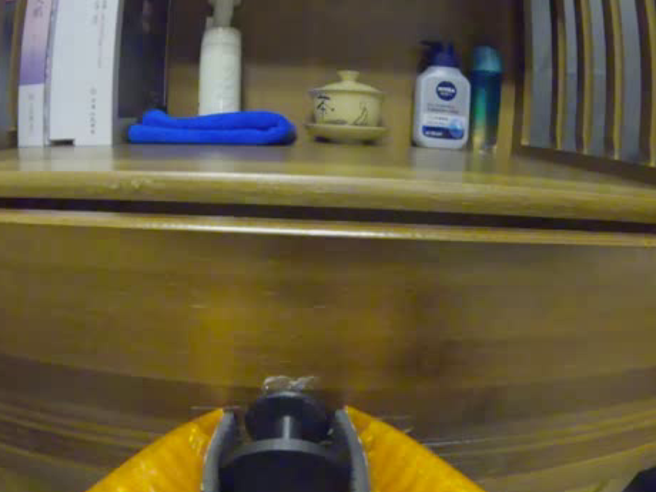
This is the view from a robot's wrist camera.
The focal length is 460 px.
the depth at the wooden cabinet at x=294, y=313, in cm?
About 13.6 cm.
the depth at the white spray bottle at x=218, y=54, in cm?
About 43.1 cm.
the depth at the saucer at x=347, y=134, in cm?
About 43.5 cm.
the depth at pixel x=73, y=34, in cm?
About 30.8 cm.
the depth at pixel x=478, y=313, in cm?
About 14.0 cm.
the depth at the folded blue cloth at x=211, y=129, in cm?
About 36.0 cm.
